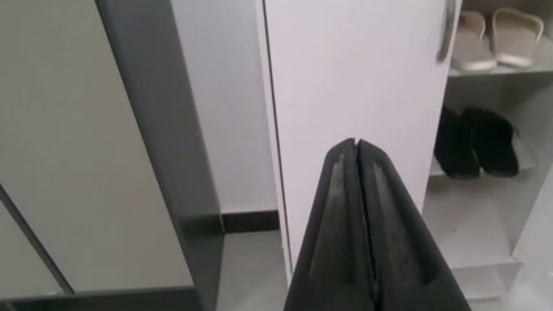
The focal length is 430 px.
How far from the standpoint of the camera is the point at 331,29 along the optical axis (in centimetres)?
61.1

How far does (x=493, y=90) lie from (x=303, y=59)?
1.894 ft

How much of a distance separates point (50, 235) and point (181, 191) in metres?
0.252

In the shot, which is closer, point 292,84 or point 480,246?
point 292,84

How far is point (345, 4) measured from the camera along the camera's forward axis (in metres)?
0.586

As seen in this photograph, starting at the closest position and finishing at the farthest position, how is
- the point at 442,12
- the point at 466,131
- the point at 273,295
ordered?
the point at 442,12
the point at 466,131
the point at 273,295

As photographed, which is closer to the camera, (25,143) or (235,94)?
(25,143)

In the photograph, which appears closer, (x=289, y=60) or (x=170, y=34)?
(x=289, y=60)

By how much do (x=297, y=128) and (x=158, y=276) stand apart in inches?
18.04

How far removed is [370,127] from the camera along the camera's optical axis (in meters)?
0.718

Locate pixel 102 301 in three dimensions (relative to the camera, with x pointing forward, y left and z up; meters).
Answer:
(1.065, 0.417, -0.355)

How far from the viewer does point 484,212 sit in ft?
3.347

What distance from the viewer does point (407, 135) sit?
724 millimetres

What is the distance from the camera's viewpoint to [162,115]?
2.558 ft

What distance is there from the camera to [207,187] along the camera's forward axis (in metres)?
1.071

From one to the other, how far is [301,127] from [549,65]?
0.449 m

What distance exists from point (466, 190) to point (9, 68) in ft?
3.240

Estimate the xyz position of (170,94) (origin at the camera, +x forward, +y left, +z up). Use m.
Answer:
(0.830, 0.194, 0.113)

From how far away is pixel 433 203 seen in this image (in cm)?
105.4

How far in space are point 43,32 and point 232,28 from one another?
14.74 inches

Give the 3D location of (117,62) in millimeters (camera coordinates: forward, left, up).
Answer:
(627, 219, 130)

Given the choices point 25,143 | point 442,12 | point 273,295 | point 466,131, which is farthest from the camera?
point 273,295

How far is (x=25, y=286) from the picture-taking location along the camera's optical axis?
0.938 metres
